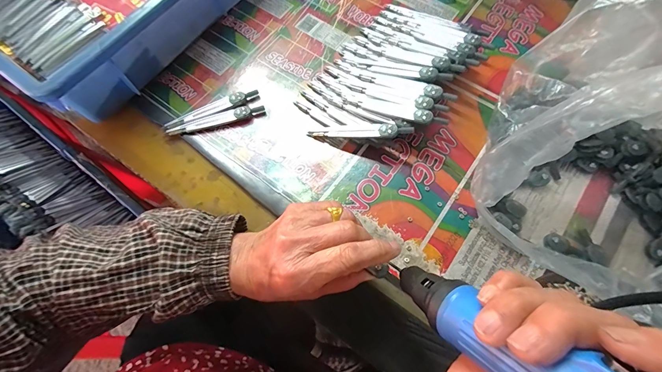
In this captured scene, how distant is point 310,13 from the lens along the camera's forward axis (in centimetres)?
41.4

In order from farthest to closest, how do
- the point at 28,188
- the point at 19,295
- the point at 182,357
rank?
the point at 28,188 > the point at 182,357 > the point at 19,295

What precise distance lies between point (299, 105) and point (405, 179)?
14.7 centimetres

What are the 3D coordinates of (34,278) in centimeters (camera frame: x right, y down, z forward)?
(-23.5, 7.3, 24.7)

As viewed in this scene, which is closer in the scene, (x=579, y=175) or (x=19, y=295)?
(x=19, y=295)

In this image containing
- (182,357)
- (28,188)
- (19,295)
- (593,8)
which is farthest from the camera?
(28,188)

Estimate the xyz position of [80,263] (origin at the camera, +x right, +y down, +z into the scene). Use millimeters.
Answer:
(-198, 61, 247)

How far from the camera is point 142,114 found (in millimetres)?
356

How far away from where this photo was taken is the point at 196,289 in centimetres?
25.2

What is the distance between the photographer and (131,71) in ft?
1.131

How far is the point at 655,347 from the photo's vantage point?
0.355 feet

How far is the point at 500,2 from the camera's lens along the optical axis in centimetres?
41.0

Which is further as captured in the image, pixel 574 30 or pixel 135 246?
pixel 574 30

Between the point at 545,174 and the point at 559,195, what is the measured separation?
0.086ft

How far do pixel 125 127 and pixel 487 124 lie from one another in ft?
1.321

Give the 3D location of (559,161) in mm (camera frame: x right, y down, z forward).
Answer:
(234, -25, 321)

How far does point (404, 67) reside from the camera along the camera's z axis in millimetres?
341

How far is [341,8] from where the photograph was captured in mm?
417

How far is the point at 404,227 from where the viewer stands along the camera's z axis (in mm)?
304

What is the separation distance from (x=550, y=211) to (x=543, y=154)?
0.211 feet

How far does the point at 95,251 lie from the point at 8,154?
0.383 m

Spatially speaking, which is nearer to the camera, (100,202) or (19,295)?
(19,295)
